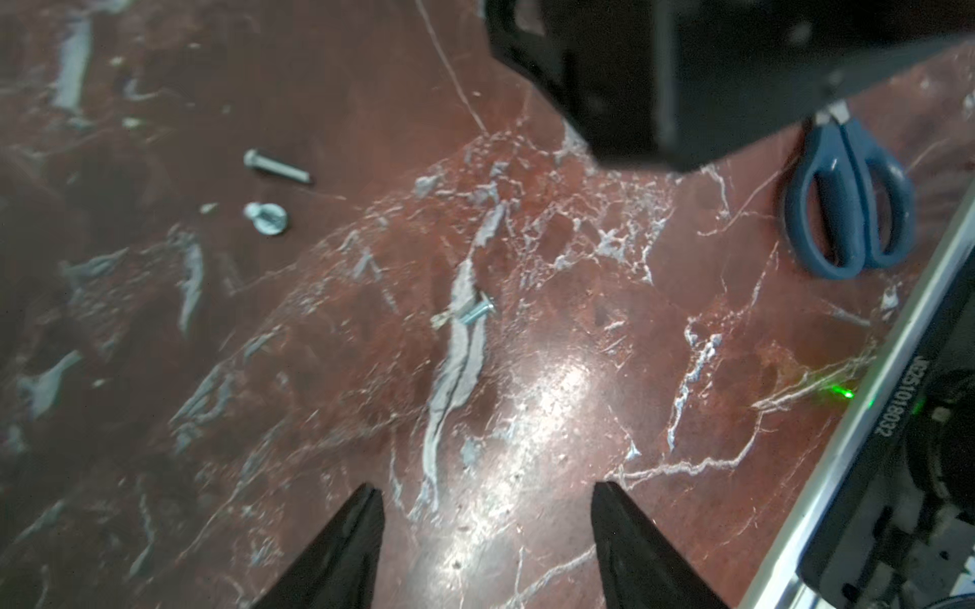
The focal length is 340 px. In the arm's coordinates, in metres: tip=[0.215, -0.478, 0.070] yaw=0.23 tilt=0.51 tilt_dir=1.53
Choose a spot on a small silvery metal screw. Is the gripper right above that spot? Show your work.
Small silvery metal screw: at (485, 307)
Going straight down, the gripper lands at: (467, 428)
Error right in the picture: about 0.009 m
Error up in the picture: about 0.050 m
Picture right, in the arm's axes = (cos(yaw), sin(yaw)) = (cos(0.23), sin(0.23)) = (0.974, 0.228)
Picture up, in the arm's axes = (-sin(yaw), cos(yaw)) = (-0.228, 0.974)
Move = error right * picture right + error up * picture up = 0.009 * (0.974, 0.228) + 0.050 * (-0.228, 0.974) = (-0.003, 0.051) m
Target = tip + move = (0.215, -0.478) + (-0.003, 0.051) = (0.212, -0.427) m
Length of the move = sqrt((-0.003)^2 + 0.051^2) = 0.051 m
Lined up (within 0.02 m)? 0.051 >= 0.02, so no
